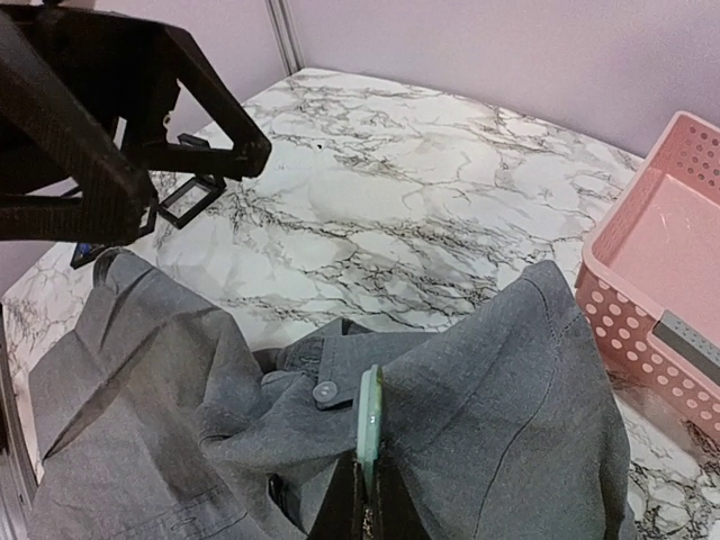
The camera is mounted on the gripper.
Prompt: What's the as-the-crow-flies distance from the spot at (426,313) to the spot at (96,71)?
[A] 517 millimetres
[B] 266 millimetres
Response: B

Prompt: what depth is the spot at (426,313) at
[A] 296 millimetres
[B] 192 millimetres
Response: A

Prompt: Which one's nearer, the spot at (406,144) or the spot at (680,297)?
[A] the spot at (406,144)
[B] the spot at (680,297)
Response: B

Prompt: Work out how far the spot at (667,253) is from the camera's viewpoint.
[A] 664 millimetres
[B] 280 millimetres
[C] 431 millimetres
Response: B

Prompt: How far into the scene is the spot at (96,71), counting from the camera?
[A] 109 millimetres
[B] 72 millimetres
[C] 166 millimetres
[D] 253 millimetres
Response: A

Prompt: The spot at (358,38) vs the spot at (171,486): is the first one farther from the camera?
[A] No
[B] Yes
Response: B

